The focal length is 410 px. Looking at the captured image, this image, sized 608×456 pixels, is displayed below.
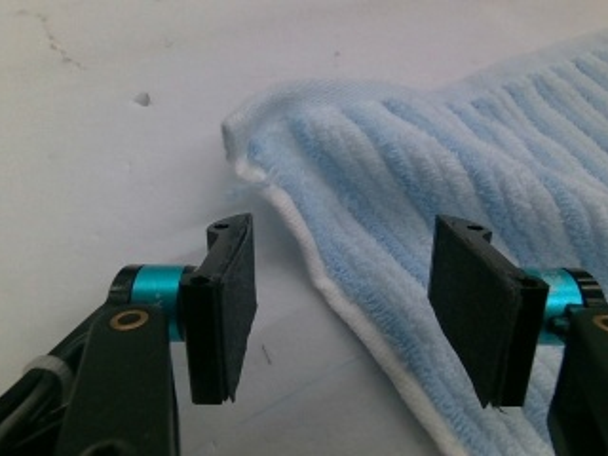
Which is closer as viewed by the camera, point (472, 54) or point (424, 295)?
point (424, 295)

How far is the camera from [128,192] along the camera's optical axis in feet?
0.419

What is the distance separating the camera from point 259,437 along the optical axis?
0.322 feet

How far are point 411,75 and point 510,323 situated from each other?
14.0 cm

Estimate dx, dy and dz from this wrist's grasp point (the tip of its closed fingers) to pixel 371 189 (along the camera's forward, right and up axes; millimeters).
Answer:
(3, 9, 17)

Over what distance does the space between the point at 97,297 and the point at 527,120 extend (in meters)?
0.173

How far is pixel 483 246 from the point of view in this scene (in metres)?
0.083

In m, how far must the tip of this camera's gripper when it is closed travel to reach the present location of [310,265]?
0.011

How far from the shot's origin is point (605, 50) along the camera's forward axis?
0.209 meters

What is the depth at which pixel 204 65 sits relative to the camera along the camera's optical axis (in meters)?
0.163

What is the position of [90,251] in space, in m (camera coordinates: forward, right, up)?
(0.116, -0.061, -0.007)

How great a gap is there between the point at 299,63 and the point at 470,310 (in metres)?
0.130

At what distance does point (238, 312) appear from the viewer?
0.259 feet

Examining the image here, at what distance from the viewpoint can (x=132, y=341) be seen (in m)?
0.062

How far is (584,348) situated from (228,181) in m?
0.104

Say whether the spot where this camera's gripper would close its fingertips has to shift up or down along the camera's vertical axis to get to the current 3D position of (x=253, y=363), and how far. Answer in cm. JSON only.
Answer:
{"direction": "down", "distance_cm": 2.9}

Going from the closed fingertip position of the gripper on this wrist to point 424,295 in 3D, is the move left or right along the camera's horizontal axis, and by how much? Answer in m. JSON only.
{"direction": "right", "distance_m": 0.020}

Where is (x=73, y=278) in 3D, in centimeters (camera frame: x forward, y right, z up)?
(11.1, -6.3, -1.4)

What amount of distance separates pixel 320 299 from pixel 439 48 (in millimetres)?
143

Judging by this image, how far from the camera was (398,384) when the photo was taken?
4.32 inches

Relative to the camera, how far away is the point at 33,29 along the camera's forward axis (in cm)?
15.9

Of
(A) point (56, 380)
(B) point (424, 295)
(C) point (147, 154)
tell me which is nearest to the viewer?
(A) point (56, 380)

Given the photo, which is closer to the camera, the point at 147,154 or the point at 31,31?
the point at 147,154

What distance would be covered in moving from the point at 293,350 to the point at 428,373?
3.7cm

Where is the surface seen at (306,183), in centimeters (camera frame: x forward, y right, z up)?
(11.4, 0.1, 1.2)

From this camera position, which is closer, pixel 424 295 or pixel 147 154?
pixel 424 295

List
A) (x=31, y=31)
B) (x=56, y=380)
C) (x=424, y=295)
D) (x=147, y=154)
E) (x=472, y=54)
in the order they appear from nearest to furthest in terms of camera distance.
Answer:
(x=56, y=380)
(x=424, y=295)
(x=147, y=154)
(x=31, y=31)
(x=472, y=54)
